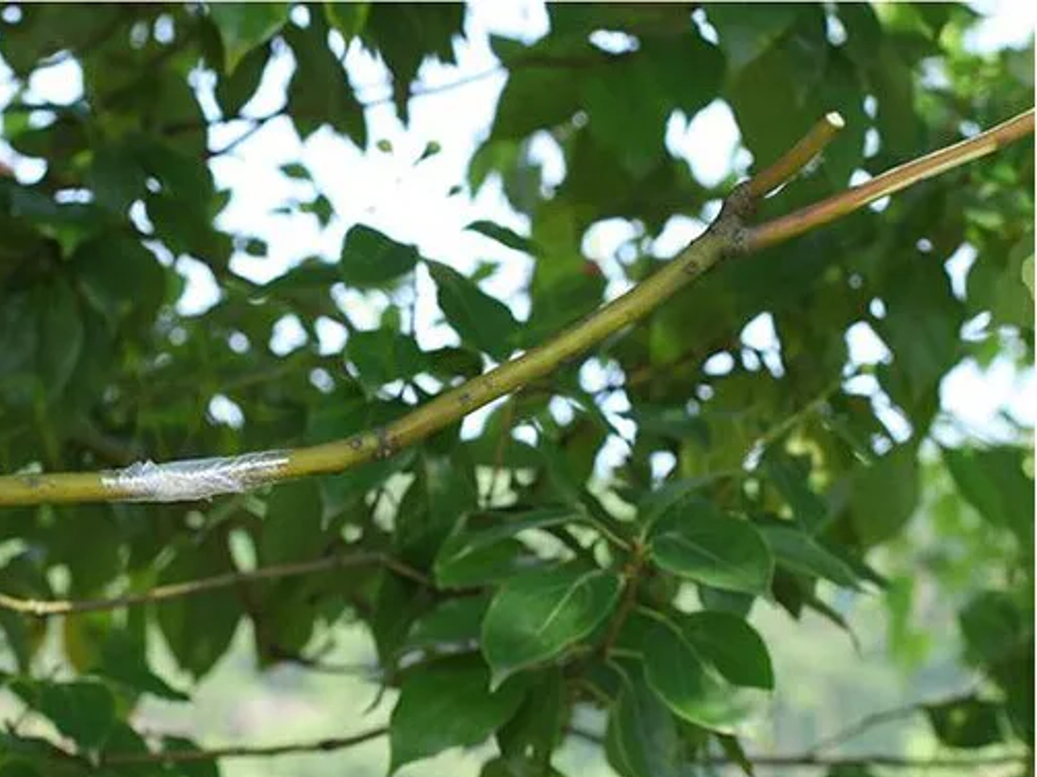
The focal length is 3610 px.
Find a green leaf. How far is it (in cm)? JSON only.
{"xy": [448, 710], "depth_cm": 179.3}
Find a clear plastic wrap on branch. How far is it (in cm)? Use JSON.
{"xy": [196, 477], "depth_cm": 139.5}
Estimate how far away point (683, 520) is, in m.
1.747
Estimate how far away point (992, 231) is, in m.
2.233
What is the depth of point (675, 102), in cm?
200.4
